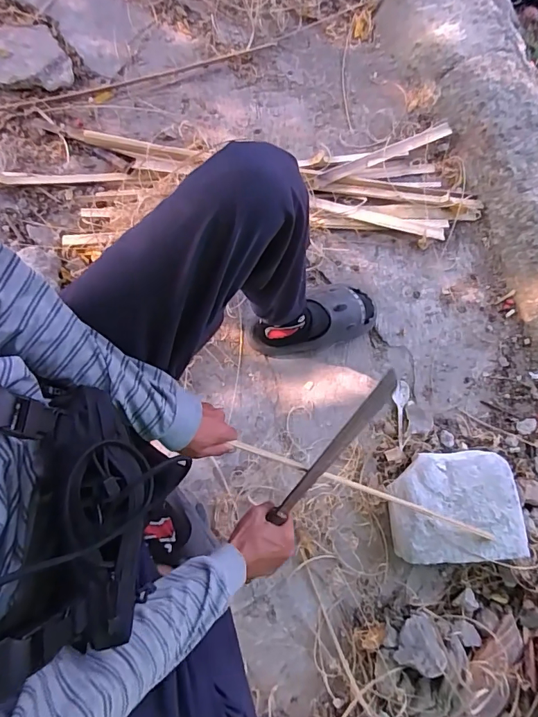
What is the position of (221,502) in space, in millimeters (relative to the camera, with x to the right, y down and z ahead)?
(-97, 294, 877)

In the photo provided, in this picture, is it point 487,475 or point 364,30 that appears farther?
point 364,30

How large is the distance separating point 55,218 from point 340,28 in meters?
0.91

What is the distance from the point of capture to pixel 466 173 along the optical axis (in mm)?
1056

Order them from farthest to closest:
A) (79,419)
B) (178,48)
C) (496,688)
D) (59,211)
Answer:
(178,48) → (59,211) → (496,688) → (79,419)

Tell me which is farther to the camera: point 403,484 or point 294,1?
point 294,1

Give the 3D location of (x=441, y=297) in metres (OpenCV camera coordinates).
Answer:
(0.403, -0.142, 1.005)

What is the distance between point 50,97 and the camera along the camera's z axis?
3.522 feet

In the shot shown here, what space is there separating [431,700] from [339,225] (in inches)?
38.00

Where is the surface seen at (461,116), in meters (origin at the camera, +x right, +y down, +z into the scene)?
(0.473, -0.596, 1.055)

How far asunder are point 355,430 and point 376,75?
3.268 feet

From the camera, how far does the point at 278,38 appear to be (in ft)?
3.77

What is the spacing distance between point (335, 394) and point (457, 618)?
1.635ft

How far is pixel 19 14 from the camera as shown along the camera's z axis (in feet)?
3.61

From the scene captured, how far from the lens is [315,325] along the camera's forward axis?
91.0 centimetres

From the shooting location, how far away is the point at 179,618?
1.645 ft

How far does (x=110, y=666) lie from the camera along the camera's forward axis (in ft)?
1.41

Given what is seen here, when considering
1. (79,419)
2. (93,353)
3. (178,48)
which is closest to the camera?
(79,419)

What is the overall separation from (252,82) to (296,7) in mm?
264

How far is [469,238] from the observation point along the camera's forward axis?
3.385 feet

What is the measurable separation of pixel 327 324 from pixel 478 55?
775 millimetres

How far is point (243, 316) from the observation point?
3.172 feet

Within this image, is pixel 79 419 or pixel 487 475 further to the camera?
pixel 487 475
